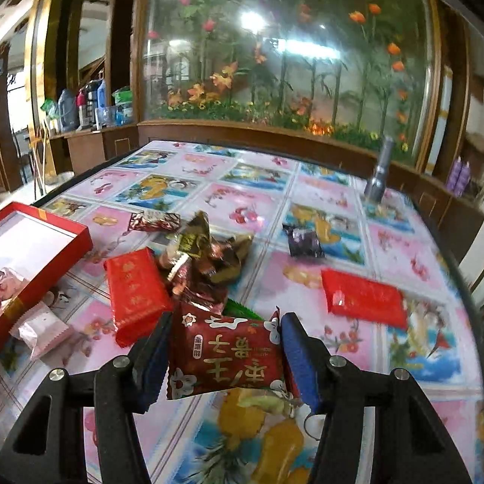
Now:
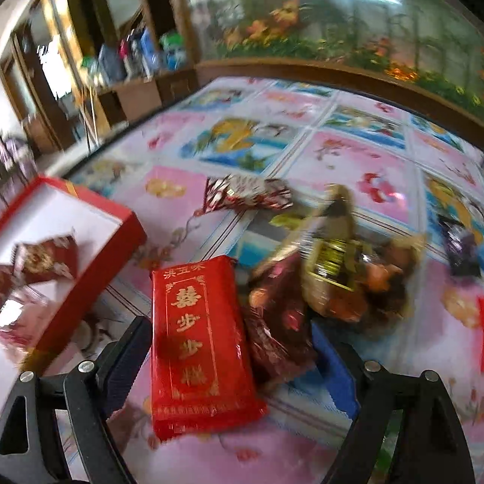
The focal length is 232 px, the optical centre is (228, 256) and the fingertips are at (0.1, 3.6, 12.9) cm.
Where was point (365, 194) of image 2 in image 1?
[232, 220]
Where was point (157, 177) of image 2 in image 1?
[100, 213]
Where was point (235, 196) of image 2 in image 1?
[146, 221]
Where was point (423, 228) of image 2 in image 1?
[274, 235]
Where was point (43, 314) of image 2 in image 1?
[18, 286]
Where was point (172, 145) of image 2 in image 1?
[112, 193]
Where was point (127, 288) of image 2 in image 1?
[79, 272]
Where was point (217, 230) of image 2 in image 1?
[135, 242]
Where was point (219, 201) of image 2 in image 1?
[137, 224]
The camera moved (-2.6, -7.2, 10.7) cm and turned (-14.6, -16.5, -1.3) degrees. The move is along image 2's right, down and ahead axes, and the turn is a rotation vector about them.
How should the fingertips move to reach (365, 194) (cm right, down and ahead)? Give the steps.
Match in image 1: (232, 220)
Lens distortion: too large to triangulate
Depth by eye ≈ 17.8 cm
Right of the camera ≈ 12.4 cm
Down from the camera ≈ -5.6 cm
Offset = (right, down, depth) − fingertips = (12.4, -5.6, 17.8) − (0.1, 3.6, 12.9) = (12.3, -9.2, 4.9) cm
Would closing now pinch that exact spot? no
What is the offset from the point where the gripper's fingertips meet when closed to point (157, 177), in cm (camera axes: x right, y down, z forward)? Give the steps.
Match in image 1: (100, 213)
Lens distortion: large, but it has little effect on this depth
Without the rotation = (100, 213) rotated by (14.6, 16.5, 1.3) degrees = (172, 153)
Parallax in y = 153 − 177 = -24 px
Pixels from centre = 153 − 256 = -103 px
Depth = (focal length × move down − pixels from centre × move ahead) ÷ parallax = (232 × (-7.2) − (-103) × 10.7) ÷ (-24) = (-1670.4 − (-1102.1)) ÷ (-24) = -568.3 ÷ (-24) = 23.7 cm
Right of the camera ≈ -7.9 cm
Down from the camera ≈ -8.8 cm
Offset = (right, down, depth) − fingertips = (-7.9, -8.8, 23.7) − (0.1, 3.6, 12.9) = (-8.0, -12.4, 10.8) cm
Would closing now pinch that exact spot? no
